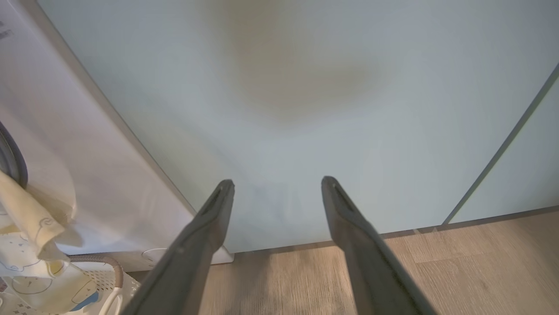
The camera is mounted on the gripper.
Straight-line distance, the mint cabinet near column 305, row 109 to pixel column 218, row 60: 3.4 inches.
Straight-line distance, pixel column 230, row 256 to pixel column 468, row 288: 18.5 inches.
Straight-line distance, pixel column 219, row 122 to pixel column 290, row 232: 10.0 inches.
Straight-line distance, pixel column 192, row 13 to pixel column 225, row 207: 5.2 inches.
From the viewpoint of this photo, the mint cabinet near column 305, row 109 is 7.9 inches away.
Of pixel column 219, row 122 and pixel column 468, row 288, the more remote from the camera is pixel column 468, row 288.
Subtracting the depth of pixel column 192, row 13 from that of pixel column 218, row 60 gives 0.9 inches.
